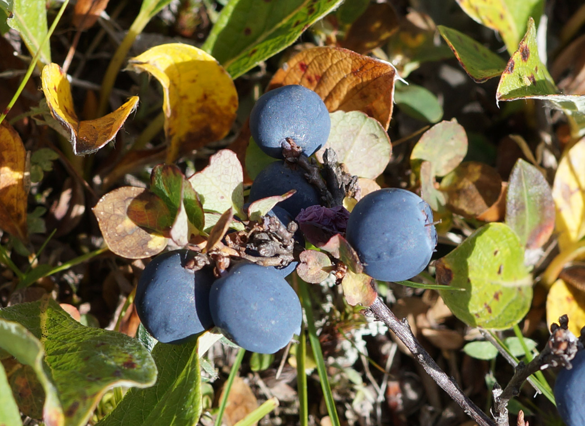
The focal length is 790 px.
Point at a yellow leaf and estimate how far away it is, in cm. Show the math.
Pixel: (191, 95)
Opposite edges: (167, 44), (211, 141)
Apparent span = √((211 - 167)² + (141 - 44)²) = 107 px
Real span ≈ 1.2 cm
Distance = focal length · real span / apparent span = 790 · 1.2 / 107 = 8.9 cm
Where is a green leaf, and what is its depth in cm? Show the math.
Pixel: (487, 279)
Opposite edges: (484, 225), (490, 328)
Apparent span = √((490 - 484)² + (328 - 225)²) = 103 px
Real span ≈ 1.1 cm
Distance = focal length · real span / apparent span = 790 · 1.1 / 103 = 8.4 cm
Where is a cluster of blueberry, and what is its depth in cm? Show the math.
Pixel: (266, 289)
Opposite edges: (156, 338), (392, 188)
Apparent span = √((392 - 156)² + (338 - 188)²) = 280 px
Real span ≈ 2.5 cm
Distance = focal length · real span / apparent span = 790 · 2.5 / 280 = 7.1 cm
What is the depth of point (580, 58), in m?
0.11
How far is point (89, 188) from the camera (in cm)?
9.7
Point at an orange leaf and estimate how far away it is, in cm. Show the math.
Pixel: (343, 81)
Opposite edges: (283, 66), (393, 95)
Apparent span = √((393 - 283)² + (95 - 66)²) = 114 px
Real span ≈ 1.3 cm
Distance = focal length · real span / apparent span = 790 · 1.3 / 114 = 9.0 cm
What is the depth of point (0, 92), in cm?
9.8
